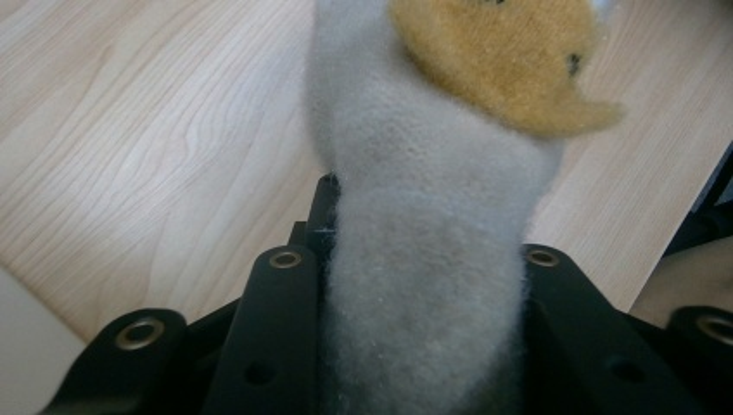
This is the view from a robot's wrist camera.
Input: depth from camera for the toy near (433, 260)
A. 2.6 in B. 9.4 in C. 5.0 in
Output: A
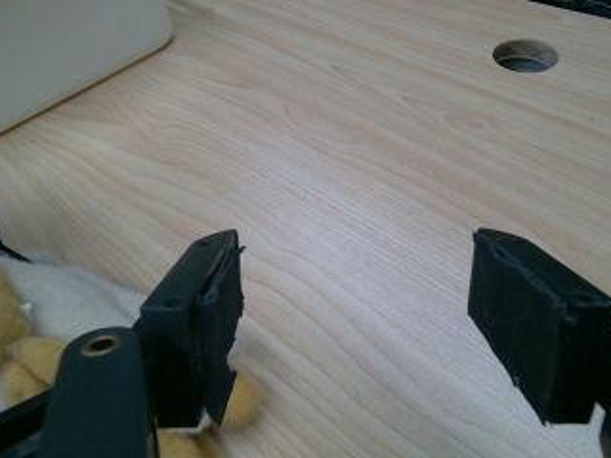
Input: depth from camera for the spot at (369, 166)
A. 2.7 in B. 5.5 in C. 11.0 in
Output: C
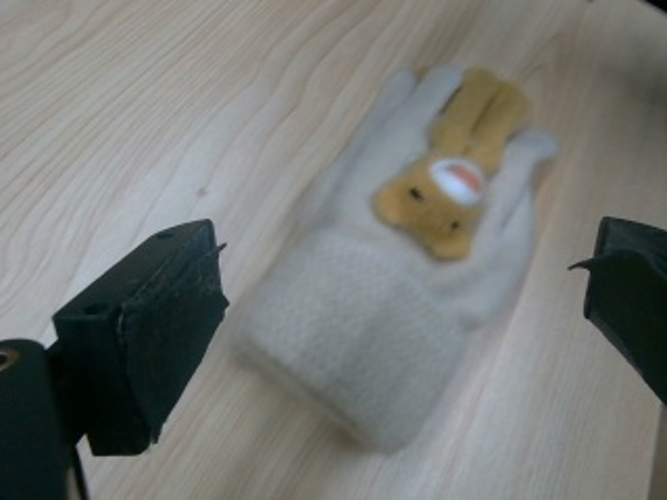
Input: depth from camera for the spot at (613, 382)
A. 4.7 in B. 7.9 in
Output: B
